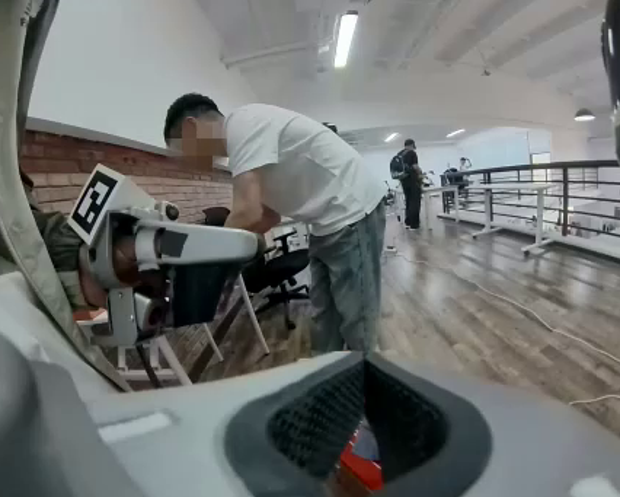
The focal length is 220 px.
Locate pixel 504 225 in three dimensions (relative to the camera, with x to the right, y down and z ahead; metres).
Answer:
(2.941, -0.352, 2.515)

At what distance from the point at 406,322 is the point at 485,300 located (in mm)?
661

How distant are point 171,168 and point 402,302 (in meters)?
2.073

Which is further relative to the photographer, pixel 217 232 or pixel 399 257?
pixel 399 257

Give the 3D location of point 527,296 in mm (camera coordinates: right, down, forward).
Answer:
(1621, 396, 1137)

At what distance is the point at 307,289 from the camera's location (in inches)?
89.88

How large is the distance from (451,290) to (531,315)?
68.8cm

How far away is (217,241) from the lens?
17.5cm

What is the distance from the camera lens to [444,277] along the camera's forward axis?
1.833 m

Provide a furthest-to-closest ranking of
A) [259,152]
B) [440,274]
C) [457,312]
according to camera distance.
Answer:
[440,274] > [457,312] > [259,152]

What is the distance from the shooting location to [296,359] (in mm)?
1356

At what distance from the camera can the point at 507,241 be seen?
87.23 inches

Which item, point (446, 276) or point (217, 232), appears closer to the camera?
point (217, 232)

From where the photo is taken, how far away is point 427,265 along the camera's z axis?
220.5cm

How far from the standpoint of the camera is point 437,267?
6.867 ft

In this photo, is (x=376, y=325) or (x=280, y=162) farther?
(x=376, y=325)

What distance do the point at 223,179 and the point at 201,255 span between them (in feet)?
8.528

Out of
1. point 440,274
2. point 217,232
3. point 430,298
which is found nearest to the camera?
point 217,232

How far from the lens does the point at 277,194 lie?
2.405 ft

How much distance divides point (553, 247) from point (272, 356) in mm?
3217

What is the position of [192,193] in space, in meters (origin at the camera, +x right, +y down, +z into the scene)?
(-1.012, -0.456, 1.825)

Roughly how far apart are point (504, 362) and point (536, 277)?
3.817 ft

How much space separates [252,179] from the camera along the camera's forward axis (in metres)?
0.615
